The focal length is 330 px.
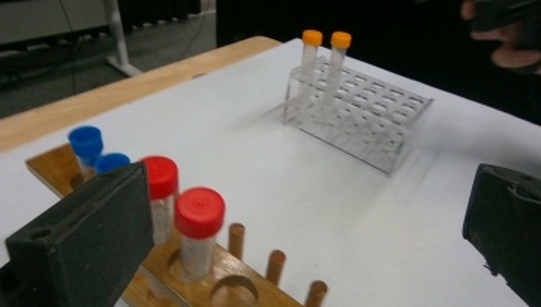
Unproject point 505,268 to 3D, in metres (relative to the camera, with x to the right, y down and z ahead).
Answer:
(0.054, 0.027, 0.073)

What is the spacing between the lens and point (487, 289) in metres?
0.264

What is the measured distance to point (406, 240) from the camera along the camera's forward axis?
0.298 m

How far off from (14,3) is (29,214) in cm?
152.6

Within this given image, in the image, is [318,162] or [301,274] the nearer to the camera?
[301,274]

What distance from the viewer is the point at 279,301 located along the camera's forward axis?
0.153m

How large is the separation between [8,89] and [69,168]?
5.908 ft

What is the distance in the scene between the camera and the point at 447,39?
87.5 centimetres

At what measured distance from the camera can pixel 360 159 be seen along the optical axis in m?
0.387

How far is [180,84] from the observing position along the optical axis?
489mm

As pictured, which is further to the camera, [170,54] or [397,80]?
[170,54]

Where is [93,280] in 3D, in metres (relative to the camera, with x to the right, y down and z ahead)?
(-0.035, 0.025, 0.064)

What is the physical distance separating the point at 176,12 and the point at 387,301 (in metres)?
2.658

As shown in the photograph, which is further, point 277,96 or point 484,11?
point 277,96

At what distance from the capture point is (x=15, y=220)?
10.84 inches

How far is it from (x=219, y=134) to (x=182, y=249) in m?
0.266

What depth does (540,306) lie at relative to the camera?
64mm

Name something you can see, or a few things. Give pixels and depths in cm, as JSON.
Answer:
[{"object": "red-capped tubes", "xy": [200, 208], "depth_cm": 13.5}]
